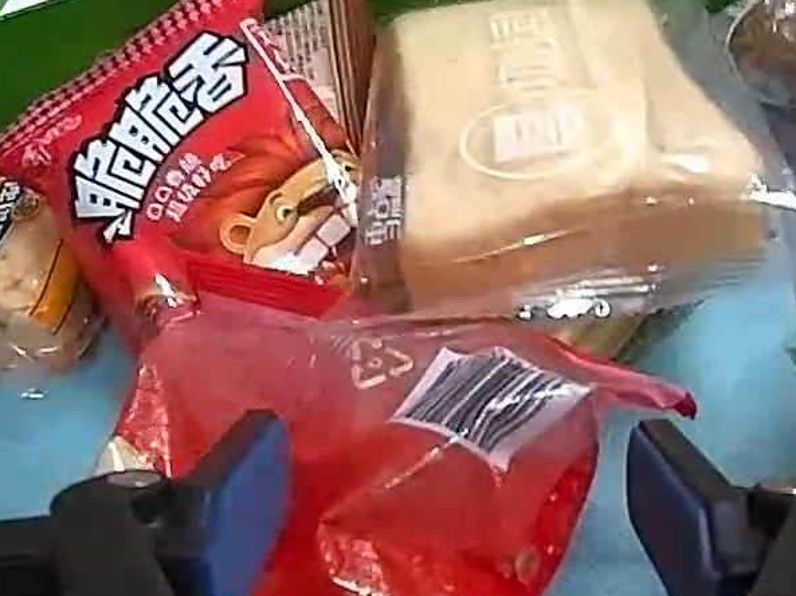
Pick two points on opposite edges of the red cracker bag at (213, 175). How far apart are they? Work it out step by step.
True size ≈ 7.5 cm
Edge pixels: (82, 270), (319, 100)
Size in pixels = √((319 − 82)² + (270 − 100)²) = 292 px
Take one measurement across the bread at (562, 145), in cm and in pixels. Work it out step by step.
True size ≈ 7.7 cm
Edge pixels: (378, 165), (736, 127)
Size in pixels = √((736 − 378)² + (165 − 127)²) = 360 px
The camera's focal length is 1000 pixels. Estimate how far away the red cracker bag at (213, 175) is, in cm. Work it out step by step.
Depth = focal length × true size / size in pixels = 1000 × 7.5 / 292 = 25.7 cm
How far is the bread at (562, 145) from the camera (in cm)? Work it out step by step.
Depth = focal length × true size / size in pixels = 1000 × 7.7 / 360 = 21.4 cm
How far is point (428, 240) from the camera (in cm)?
18.9
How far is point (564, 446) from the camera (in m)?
0.138
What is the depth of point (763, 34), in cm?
25.9
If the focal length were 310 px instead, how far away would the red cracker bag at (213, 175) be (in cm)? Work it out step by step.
Depth = focal length × true size / size in pixels = 310 × 7.5 / 292 = 8.0 cm
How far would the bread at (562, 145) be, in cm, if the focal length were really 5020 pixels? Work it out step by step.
Depth = focal length × true size / size in pixels = 5020 × 7.7 / 360 = 107.4 cm
